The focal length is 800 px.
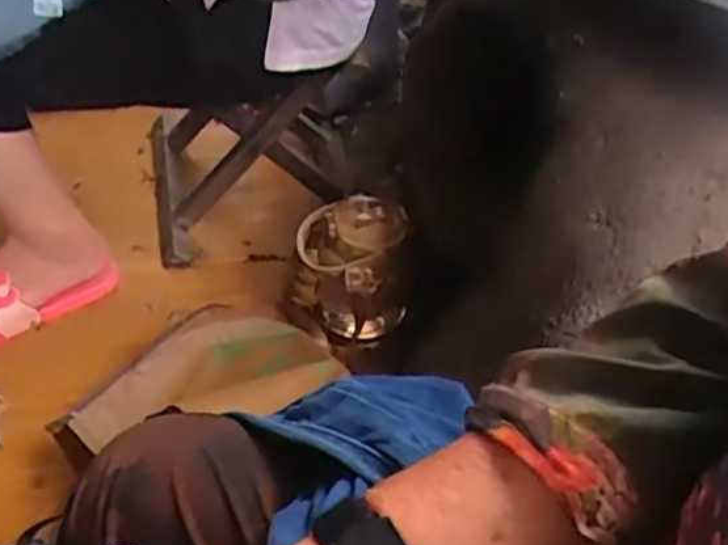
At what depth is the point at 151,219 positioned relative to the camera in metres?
1.152

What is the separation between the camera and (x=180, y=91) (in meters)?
0.805

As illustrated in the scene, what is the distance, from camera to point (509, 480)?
0.925 ft

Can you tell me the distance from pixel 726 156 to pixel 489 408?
40.1 cm

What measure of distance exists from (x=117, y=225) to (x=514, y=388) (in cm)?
91.4

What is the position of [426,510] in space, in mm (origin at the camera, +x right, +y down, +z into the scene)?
(22, 83, 281)

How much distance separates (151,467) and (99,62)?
519 mm

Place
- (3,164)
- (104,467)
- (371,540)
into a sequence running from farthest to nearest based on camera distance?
(3,164) > (104,467) > (371,540)

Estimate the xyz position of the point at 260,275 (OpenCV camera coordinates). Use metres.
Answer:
(-0.137, 0.004, 1.064)

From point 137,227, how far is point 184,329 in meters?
0.320

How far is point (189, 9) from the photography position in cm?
77.8

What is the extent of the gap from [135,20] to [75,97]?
0.437ft

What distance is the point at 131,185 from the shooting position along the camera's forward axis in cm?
120.7

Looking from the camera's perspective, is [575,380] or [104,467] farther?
[104,467]

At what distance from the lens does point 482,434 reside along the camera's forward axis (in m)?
0.301

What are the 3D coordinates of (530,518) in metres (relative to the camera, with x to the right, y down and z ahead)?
(0.058, 0.086, 0.281)

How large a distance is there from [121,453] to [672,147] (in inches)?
18.03

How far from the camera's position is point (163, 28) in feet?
2.497

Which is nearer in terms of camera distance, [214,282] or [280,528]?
[280,528]

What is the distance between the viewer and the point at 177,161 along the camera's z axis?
1251mm

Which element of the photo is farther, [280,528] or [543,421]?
[280,528]

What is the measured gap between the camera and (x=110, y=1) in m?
0.751

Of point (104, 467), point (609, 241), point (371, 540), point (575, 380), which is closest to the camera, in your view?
point (371, 540)
